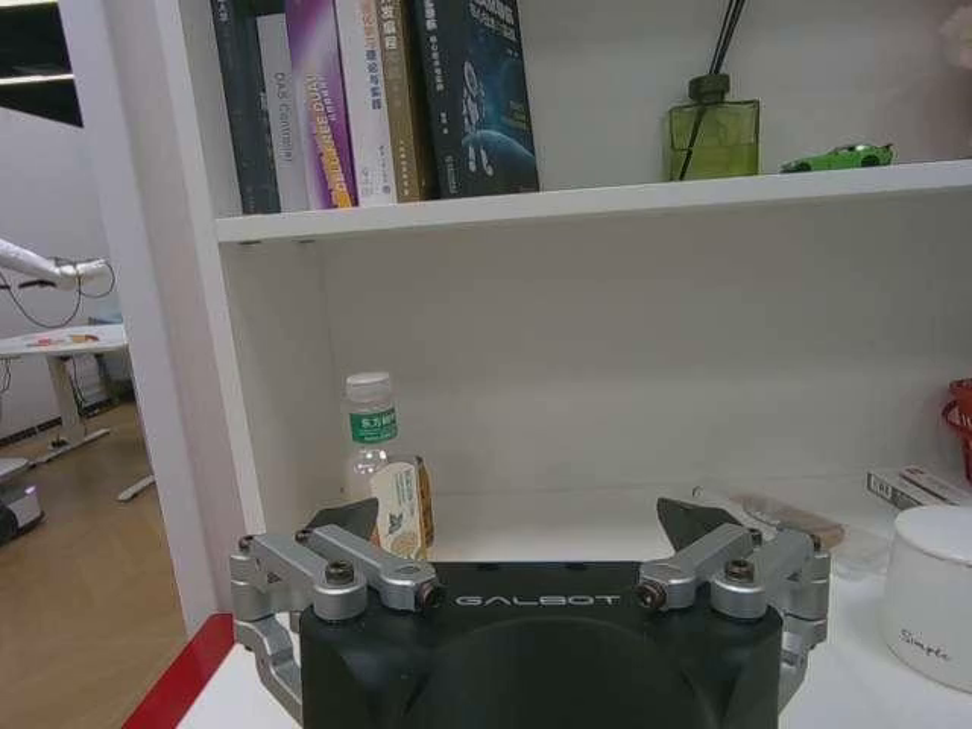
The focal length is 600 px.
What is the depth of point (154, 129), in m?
0.691
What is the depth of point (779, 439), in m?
0.723
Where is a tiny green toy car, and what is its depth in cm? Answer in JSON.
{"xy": [852, 155], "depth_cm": 47.4}
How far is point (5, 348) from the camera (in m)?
2.943
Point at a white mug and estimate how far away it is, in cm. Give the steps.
Pixel: (927, 615)
Edges: (926, 508), (926, 675)
Span in the image = 675 − 508 = 167 px
Physical span ≈ 11.2 cm
Distance from the camera = focal length × physical span / span in the image = 600 × 11.2 / 167 = 40.2 cm
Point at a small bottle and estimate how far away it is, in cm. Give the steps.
Pixel: (714, 132)
Edges: (669, 127), (758, 127)
Span in the image = 758 − 669 = 89 px
Physical span ≈ 9.0 cm
Distance from the camera = focal length × physical span / span in the image = 600 × 9.0 / 89 = 60.7 cm
